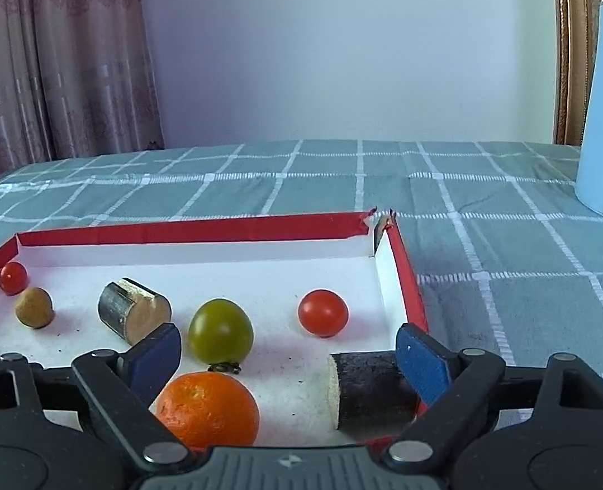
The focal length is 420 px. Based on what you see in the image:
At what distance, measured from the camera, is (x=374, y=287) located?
0.282 metres

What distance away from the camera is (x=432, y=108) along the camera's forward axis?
1.037 m

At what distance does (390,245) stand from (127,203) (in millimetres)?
327

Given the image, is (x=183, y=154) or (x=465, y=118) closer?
(x=183, y=154)

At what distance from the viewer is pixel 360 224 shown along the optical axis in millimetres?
311

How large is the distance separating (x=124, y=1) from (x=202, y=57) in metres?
0.369

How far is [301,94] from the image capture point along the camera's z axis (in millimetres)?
1162

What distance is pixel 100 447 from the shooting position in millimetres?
55

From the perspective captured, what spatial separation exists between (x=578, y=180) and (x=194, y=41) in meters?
1.189

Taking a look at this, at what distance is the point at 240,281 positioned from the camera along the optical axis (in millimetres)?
300

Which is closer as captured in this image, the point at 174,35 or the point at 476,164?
the point at 476,164

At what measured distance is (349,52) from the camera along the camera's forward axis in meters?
1.053

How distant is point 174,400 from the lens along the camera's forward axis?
164 millimetres

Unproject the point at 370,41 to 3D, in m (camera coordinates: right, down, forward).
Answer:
(0.187, -0.543, 1.016)

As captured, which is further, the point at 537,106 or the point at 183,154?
the point at 537,106

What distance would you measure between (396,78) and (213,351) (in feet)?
3.319

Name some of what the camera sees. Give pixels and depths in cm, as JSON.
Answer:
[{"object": "orange", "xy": [207, 409], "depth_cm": 15.8}]

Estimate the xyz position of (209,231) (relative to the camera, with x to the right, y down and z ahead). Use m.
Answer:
(-0.071, -0.011, 0.318)
